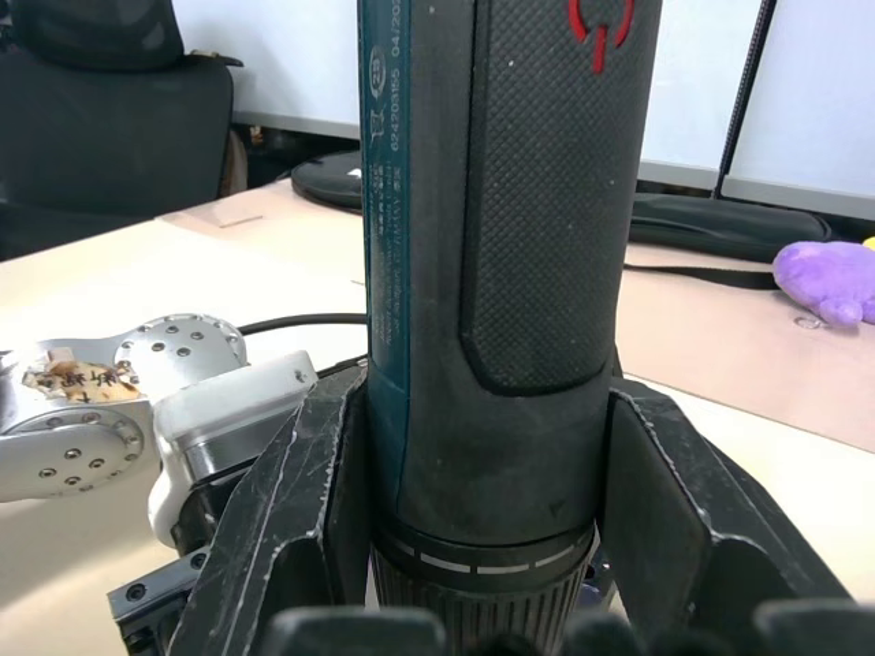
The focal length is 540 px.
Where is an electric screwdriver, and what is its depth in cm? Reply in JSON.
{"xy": [506, 108], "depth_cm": 5.9}
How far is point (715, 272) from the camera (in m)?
0.498
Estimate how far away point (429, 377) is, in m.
0.068
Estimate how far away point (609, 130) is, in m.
0.062
